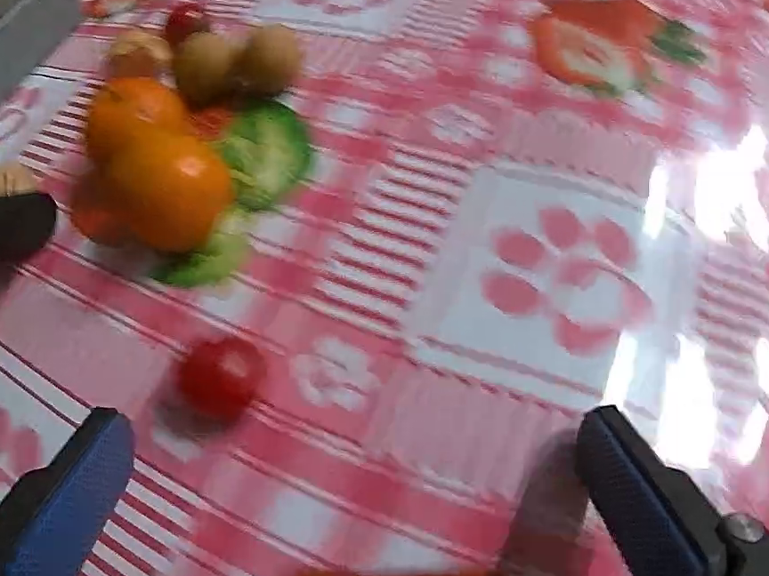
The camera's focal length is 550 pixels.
[INFO] the small red tomato at (221,376) aperture needed: 0.7 inches
[INFO] the small red tomato at (221,376) camera depth: 4.6 inches
